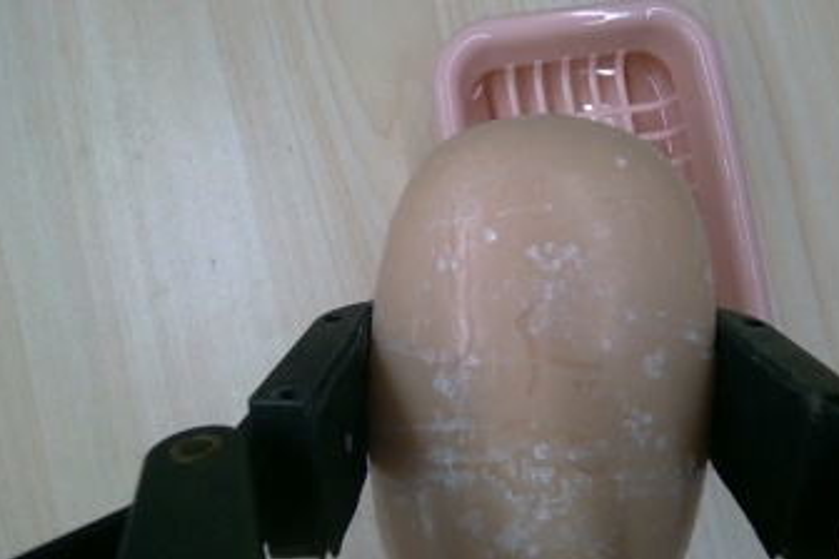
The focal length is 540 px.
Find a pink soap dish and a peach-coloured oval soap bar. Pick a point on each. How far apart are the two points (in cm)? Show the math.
Pink soap dish: pixel (613, 63), depth ≈ 16.4 cm
Peach-coloured oval soap bar: pixel (543, 328), depth ≈ 6.8 cm
Difference across the image ≈ 8.2 cm
Depth difference = 16.4 − 6.8 = 9.6 cm
Total distance = √(difference across the image² + depth difference²) = √(8.2² + 9.6²) = 12.6 cm
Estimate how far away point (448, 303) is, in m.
0.07
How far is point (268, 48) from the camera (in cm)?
18.6
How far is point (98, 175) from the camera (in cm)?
18.0
